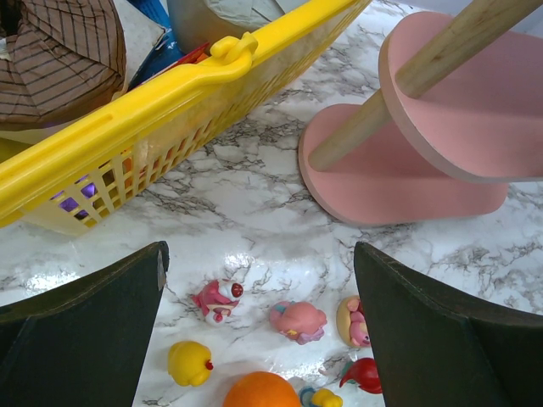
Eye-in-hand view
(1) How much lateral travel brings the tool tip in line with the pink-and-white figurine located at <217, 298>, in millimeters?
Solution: 47 to the left
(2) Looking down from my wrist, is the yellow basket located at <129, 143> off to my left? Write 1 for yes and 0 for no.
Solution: 1
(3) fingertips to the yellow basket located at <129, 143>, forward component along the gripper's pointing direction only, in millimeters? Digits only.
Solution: 40
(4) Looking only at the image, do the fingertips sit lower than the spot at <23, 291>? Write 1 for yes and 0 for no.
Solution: 0
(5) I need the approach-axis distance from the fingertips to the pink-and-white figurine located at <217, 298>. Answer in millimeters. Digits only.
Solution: 55
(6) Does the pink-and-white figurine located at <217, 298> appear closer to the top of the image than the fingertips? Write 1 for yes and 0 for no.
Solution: 0
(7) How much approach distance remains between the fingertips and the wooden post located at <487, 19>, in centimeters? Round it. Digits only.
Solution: 15
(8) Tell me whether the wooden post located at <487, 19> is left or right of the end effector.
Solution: right
